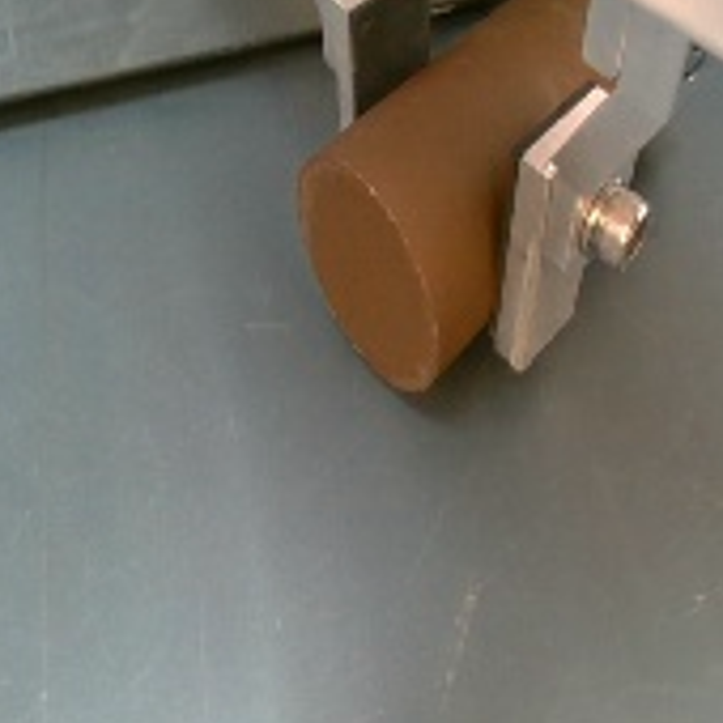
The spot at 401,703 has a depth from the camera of 0.116 metres.
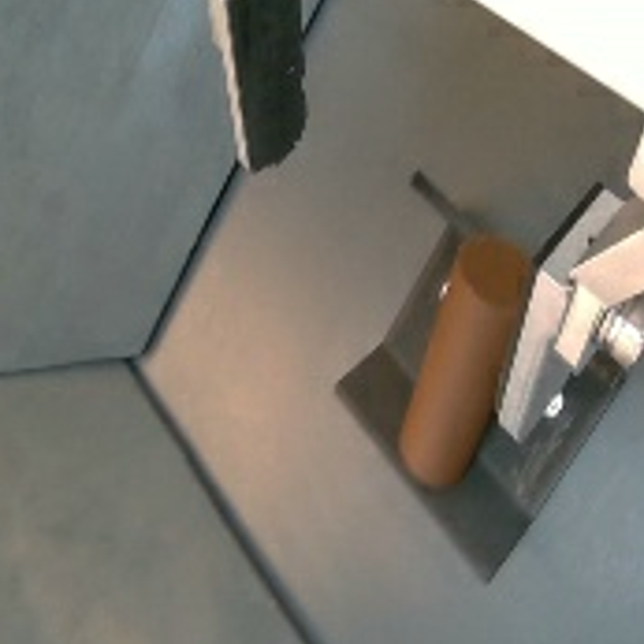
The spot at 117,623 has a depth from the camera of 0.376 metres.
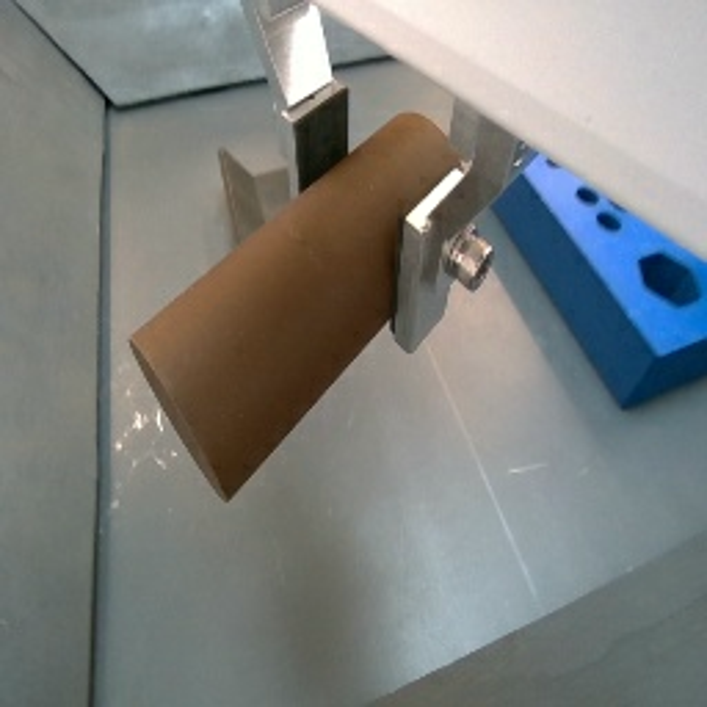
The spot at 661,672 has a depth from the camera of 0.193 metres.
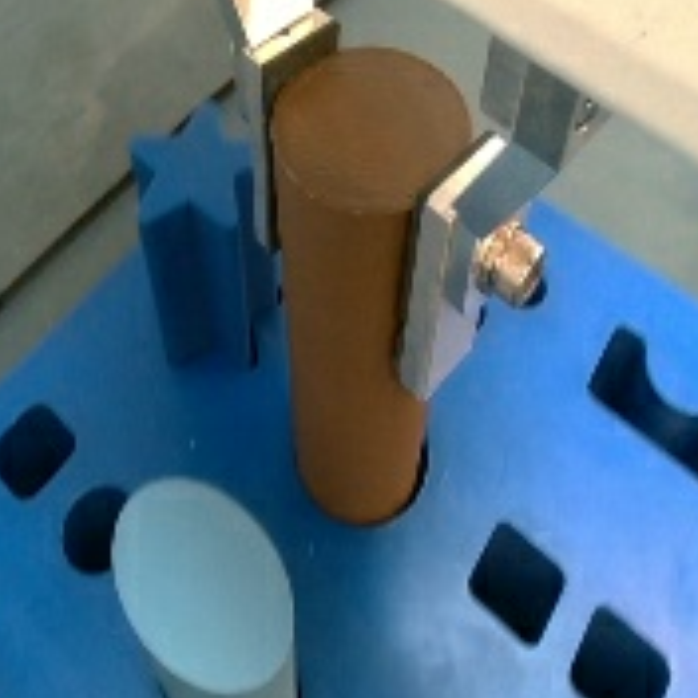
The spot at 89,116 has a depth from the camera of 0.309 metres.
